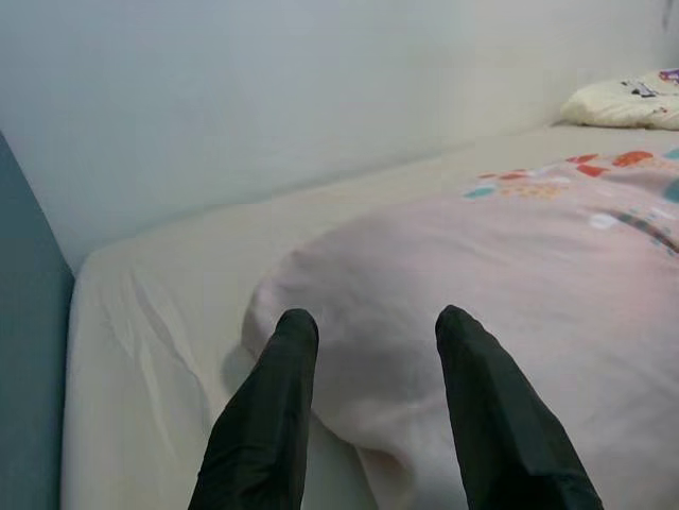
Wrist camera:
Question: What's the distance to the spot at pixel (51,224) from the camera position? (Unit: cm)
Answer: 74.5 cm

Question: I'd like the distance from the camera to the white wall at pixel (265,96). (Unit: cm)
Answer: 83.2 cm

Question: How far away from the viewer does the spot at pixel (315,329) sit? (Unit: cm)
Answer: 10.3 cm

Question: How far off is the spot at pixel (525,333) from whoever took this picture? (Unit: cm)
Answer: 23.6 cm

